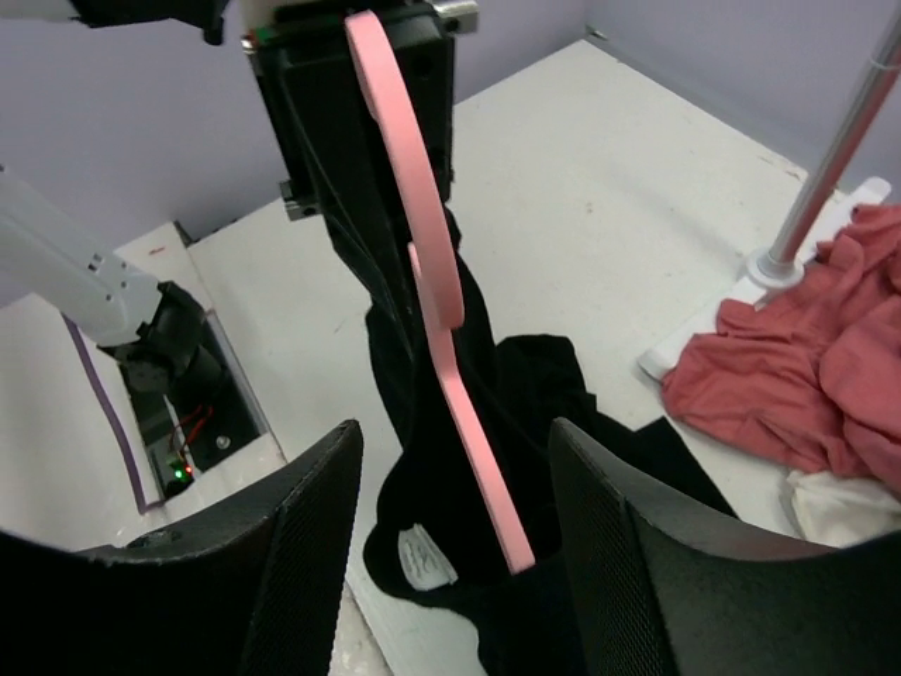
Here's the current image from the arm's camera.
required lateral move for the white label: left
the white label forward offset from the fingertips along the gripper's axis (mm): 13
